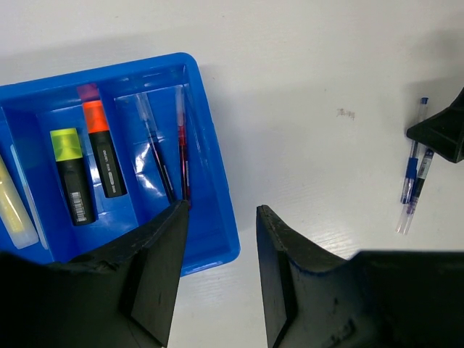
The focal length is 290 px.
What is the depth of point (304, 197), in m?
0.38
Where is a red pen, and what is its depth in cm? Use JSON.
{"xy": [179, 93], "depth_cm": 32.6}
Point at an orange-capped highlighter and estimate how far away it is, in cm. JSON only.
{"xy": [109, 167], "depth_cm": 30.8}
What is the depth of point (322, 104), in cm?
36.6
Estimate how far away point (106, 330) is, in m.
0.06
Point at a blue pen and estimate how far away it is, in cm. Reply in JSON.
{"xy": [411, 170], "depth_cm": 39.8}
